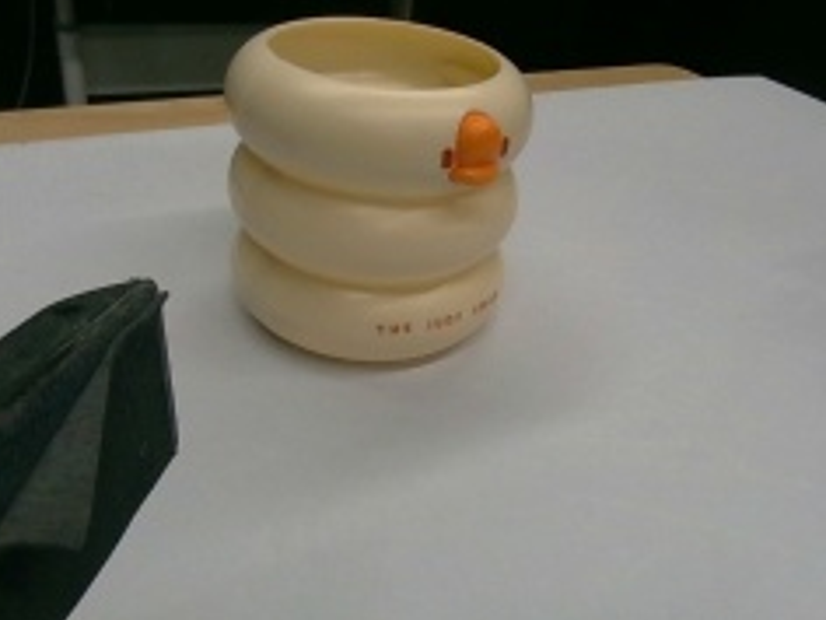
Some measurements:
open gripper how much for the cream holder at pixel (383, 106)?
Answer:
The cream holder at pixel (383, 106): about 9.5 centimeters.
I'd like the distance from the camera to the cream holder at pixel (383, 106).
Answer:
Roughly 21.9 centimeters from the viewpoint.
